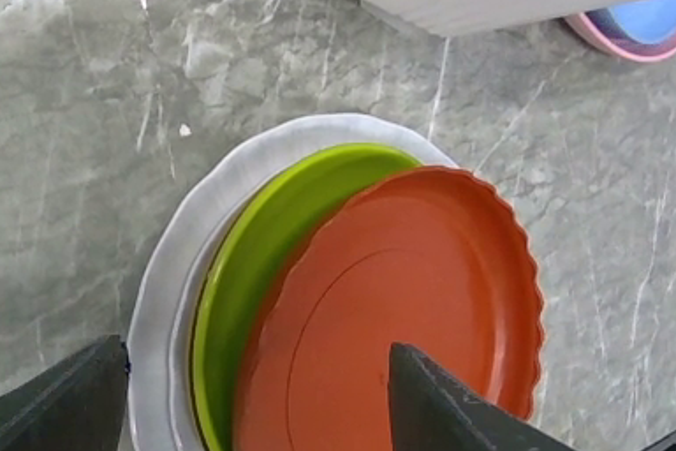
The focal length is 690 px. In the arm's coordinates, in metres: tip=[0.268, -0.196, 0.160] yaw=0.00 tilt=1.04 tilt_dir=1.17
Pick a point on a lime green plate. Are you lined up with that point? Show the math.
Lime green plate: at (312, 189)
Spot straight below the gripper: (66, 326)
Error right in the image: about 0.067 m
Error up in the image: about 0.052 m
Image right, in the arm's axes = (cos(yaw), sin(yaw)) = (cos(0.00), sin(0.00)) = (1.000, 0.000)
Image up, in the arm's axes = (-sin(yaw), cos(yaw)) = (0.000, 1.000)
Move = error right * image right + error up * image up = 0.067 * (1.000, 0.000) + 0.052 * (0.000, 1.000) = (0.067, 0.052) m
Goal = tip + move = (0.268, -0.196) + (0.067, 0.052) = (0.335, -0.144) m
Distance to move = sqrt(0.067^2 + 0.052^2) = 0.085 m
Lined up (within 0.02 m)? 0.085 >= 0.02, so no
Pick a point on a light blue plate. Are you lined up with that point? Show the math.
Light blue plate: at (648, 22)
Spot straight below the gripper: (66, 326)
Error right in the image: about 0.355 m
Error up in the image: about 0.193 m
Image right, in the arm's axes = (cos(yaw), sin(yaw)) = (cos(0.00), sin(0.00)) = (1.000, 0.000)
Image up, in the arm's axes = (-sin(yaw), cos(yaw)) = (0.000, 1.000)
Move = error right * image right + error up * image up = 0.355 * (1.000, 0.000) + 0.193 * (0.000, 1.000) = (0.355, 0.193) m
Goal = tip + move = (0.268, -0.196) + (0.355, 0.193) = (0.623, -0.003) m
Distance to move = sqrt(0.355^2 + 0.193^2) = 0.404 m
Lined up (within 0.02 m)? 0.404 >= 0.02, so no
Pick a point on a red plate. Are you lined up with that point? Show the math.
Red plate: at (421, 261)
Spot straight below the gripper: (66, 326)
Error right in the image: about 0.129 m
Error up in the image: about 0.028 m
Image right, in the arm's axes = (cos(yaw), sin(yaw)) = (cos(0.00), sin(0.00)) = (1.000, 0.000)
Image up, in the arm's axes = (-sin(yaw), cos(yaw)) = (0.000, 1.000)
Move = error right * image right + error up * image up = 0.129 * (1.000, 0.000) + 0.028 * (0.000, 1.000) = (0.129, 0.028) m
Goal = tip + move = (0.268, -0.196) + (0.129, 0.028) = (0.397, -0.168) m
Distance to move = sqrt(0.129^2 + 0.028^2) = 0.132 m
Lined up (within 0.02 m)? 0.132 >= 0.02, so no
